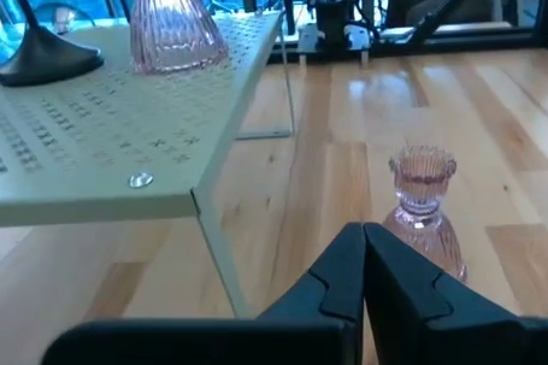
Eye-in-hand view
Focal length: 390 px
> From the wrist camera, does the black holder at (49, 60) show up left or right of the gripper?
Left!
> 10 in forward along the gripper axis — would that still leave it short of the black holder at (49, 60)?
Nope
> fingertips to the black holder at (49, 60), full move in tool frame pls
8.4 in left, then 1.5 in up, then 7.6 in forward
